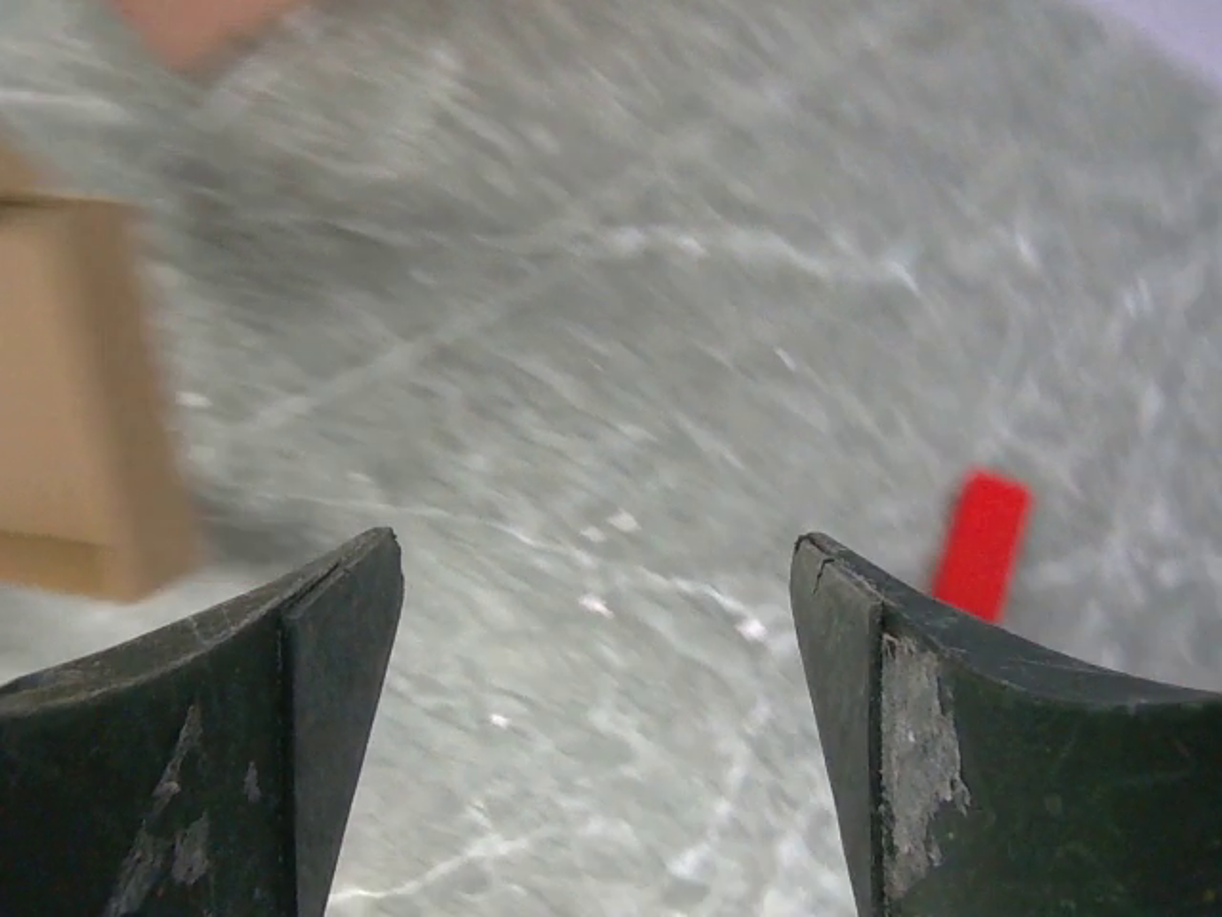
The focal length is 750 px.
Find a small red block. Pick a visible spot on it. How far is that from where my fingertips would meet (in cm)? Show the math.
Where the fingertips would meet: pixel (609, 538), depth ≈ 14.9 cm
Small red block: pixel (984, 541), depth ≈ 34.4 cm
Forward = object depth - fingertip depth = 34.4 - 14.9 = 19.5 cm
Right of the fingertips ≈ 16.8 cm
Down from the fingertips ≈ 2.4 cm
Distance = √(forward² + right² + down²) = √(19.5² + 16.8² + 2.4²) = 25.9 cm
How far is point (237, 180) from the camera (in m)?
0.407
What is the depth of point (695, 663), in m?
0.346
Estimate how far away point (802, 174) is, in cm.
40.2
